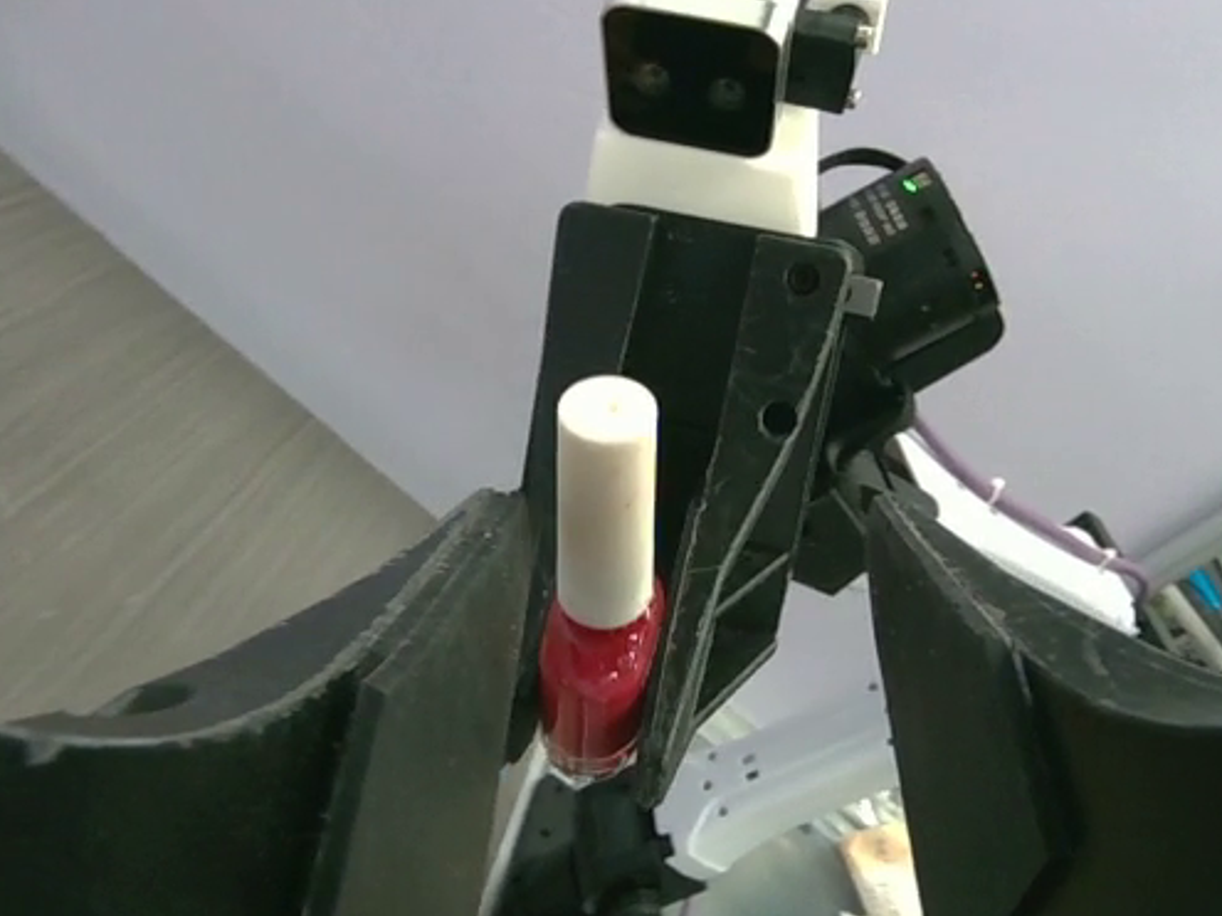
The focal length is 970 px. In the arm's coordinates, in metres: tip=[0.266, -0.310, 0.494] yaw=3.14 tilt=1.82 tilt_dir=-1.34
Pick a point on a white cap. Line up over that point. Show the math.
White cap: pixel (608, 413)
Where the gripper would land: (628, 564)
Gap right in the picture ≈ -0.020 m
Gap up in the picture ≈ 0.002 m
Picture right, in the arm's axes = (cos(yaw), sin(yaw)) = (cos(3.14), sin(3.14)) = (-1.000, 0.002)
Picture up, in the arm's axes = (-sin(yaw), cos(yaw)) = (-0.002, -1.000)
Move = gap right × picture right + gap up × picture up = -0.020 × (-1.000, 0.002) + 0.002 × (-0.002, -1.000) = (0.020, -0.002) m
Goal = tip + move = (0.266, -0.310) + (0.020, -0.002) = (0.286, -0.312) m
Length of the move = √(0.020² + (-0.002)²) = 0.02010 m
Lined up before moving (within 0.02 m)? 0.02010 ≥ 0.02, so no
